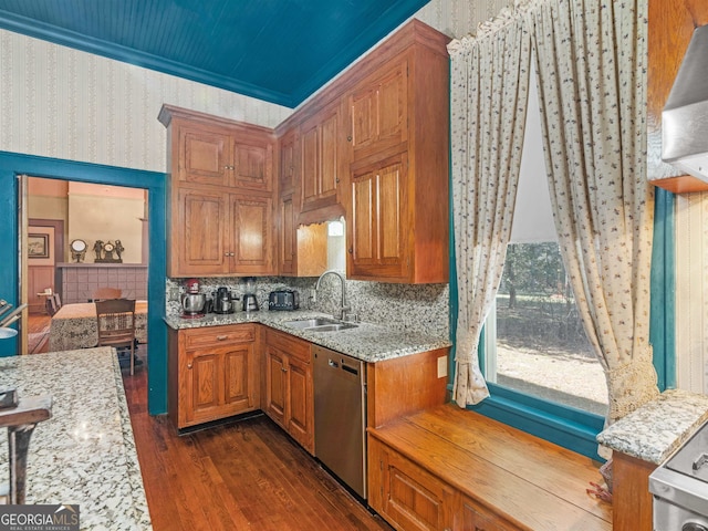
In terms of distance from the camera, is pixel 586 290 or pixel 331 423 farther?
pixel 331 423

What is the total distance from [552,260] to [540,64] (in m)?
0.93

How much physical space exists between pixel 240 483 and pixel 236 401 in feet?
3.18

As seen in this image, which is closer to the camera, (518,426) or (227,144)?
(518,426)

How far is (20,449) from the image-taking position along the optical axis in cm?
66

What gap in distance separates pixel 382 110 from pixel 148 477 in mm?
2833

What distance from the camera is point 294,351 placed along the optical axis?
9.14ft

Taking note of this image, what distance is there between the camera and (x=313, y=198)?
3.12m

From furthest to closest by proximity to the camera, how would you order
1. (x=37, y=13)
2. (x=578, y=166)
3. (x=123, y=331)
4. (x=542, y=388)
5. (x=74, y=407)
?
(x=123, y=331) → (x=37, y=13) → (x=542, y=388) → (x=578, y=166) → (x=74, y=407)

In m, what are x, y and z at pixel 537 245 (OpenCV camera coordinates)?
(0.94, -0.11, 1.94)

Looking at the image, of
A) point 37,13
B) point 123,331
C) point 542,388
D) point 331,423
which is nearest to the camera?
point 542,388

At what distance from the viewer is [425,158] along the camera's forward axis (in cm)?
219

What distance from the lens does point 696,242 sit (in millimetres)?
1388

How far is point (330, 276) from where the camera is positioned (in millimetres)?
3547

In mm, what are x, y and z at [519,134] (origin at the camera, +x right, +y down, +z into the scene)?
(806, -639, 1838)

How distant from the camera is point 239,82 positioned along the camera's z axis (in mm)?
3855

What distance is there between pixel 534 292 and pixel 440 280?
1.74 ft

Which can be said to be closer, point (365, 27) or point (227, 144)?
point (365, 27)

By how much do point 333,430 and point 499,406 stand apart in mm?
997

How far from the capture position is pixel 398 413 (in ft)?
6.93

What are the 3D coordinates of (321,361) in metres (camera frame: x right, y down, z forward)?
(-0.21, 0.62, 2.46)

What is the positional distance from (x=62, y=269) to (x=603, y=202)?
9.50 m

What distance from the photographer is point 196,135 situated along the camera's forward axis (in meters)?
3.37
